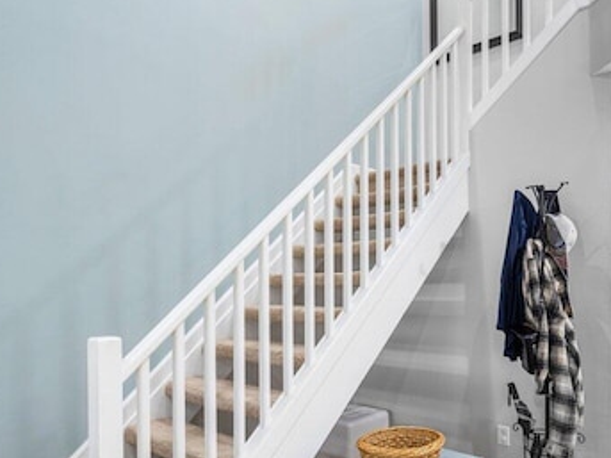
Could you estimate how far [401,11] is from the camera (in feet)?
15.7

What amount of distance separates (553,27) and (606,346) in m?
1.71

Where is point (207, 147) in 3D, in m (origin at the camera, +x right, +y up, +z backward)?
(-0.53, 0.43, -3.26)

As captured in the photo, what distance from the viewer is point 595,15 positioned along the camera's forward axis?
3009 millimetres

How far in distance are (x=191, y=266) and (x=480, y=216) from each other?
1656mm

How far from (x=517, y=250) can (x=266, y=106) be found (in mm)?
1704

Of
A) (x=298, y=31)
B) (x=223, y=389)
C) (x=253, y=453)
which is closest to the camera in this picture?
(x=253, y=453)

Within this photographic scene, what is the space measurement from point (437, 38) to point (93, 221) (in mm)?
3332

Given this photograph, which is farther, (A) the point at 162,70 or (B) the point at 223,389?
(A) the point at 162,70

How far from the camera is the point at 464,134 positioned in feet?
11.4

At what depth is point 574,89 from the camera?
10.1ft

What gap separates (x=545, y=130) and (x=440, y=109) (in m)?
0.74

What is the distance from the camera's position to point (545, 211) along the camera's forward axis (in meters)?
2.95

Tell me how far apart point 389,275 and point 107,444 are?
1.49m

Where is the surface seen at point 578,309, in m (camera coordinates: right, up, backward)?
(1.44, -0.43, -3.01)

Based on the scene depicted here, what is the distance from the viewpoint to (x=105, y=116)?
283cm

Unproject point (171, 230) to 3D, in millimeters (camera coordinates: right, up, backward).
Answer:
(-679, -18, -3029)

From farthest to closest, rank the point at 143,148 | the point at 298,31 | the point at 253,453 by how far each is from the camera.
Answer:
the point at 298,31, the point at 143,148, the point at 253,453

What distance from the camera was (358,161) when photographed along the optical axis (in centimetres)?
419

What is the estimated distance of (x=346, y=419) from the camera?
3.45 metres

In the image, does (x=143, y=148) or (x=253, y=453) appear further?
(x=143, y=148)

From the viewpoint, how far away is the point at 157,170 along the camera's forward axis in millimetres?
3007
